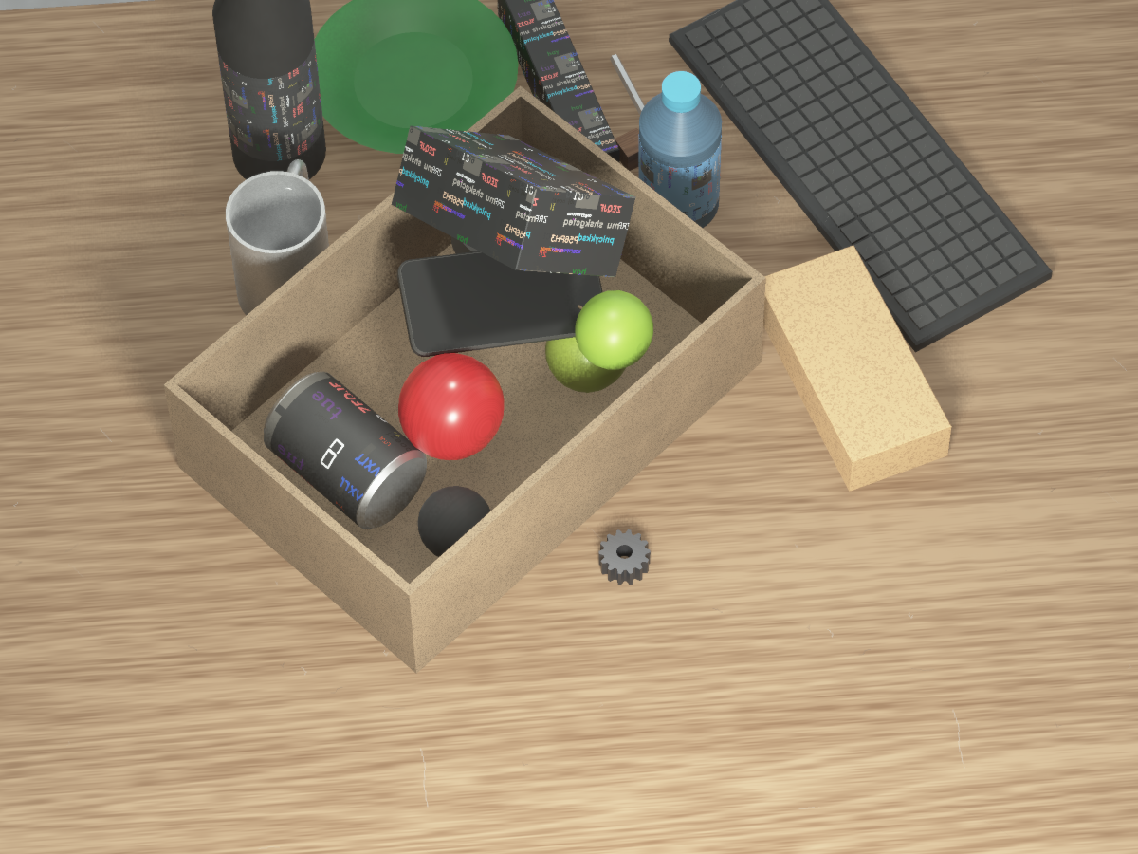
Input: I'm checking: the box near (x=853, y=369) further than 2 meters from the camera? Reply YES or NO.
Output: YES
Input: I'm checking: the ball near (x=449, y=517) further than 4 meters from the camera? Reply YES or NO.
Output: NO
Input: I'm checking: the bottle near (x=682, y=147) further than 6 meters from the camera? Reply YES or NO.
Output: NO
Input: I'm checking: the point at (x=307, y=436) further than 2 meters from the camera? Reply YES or NO.
Output: YES
Input: I'm checking: the point at (x=981, y=367) further than 2 meters from the camera? Reply YES or NO.
Output: YES
Input: I'm checking: the point at (x=598, y=73) further than 5.2 meters from the camera? Reply YES or NO.
Output: NO
Input: Estimate the distance from the camera to the point at (x=793, y=341). Report lengths in m.
Output: 3.11 meters
